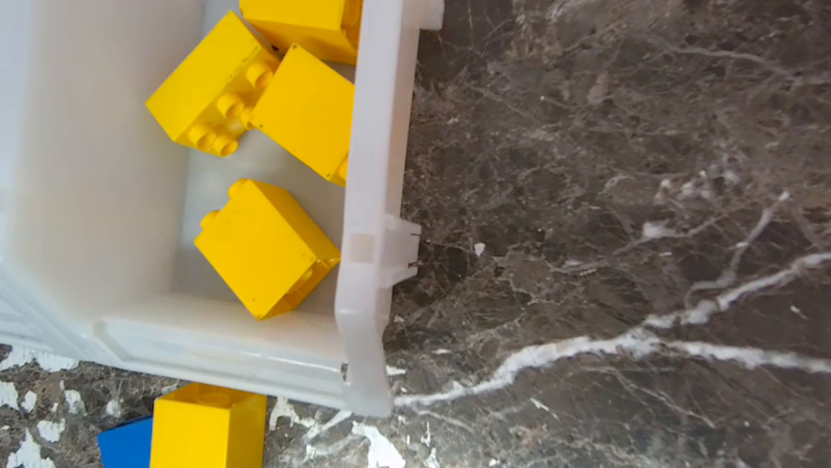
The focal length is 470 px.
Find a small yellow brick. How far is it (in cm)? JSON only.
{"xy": [212, 87], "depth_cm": 17.5}
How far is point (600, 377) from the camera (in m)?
0.18
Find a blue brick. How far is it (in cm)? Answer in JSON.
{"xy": [124, 442], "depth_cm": 20.0}
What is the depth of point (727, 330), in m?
0.17
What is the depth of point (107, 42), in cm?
16.2
